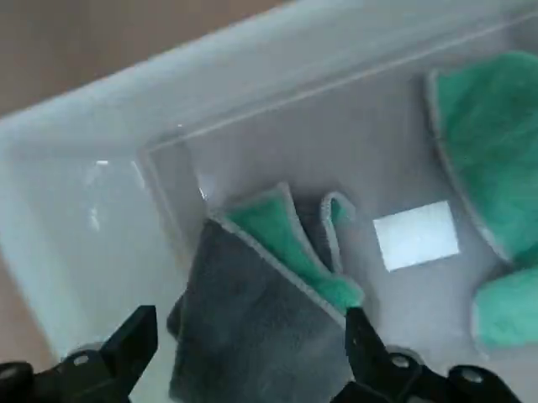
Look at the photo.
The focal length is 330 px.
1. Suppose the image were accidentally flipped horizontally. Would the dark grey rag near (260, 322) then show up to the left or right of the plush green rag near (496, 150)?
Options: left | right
right
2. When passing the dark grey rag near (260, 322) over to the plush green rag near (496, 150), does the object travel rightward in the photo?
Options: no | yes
yes
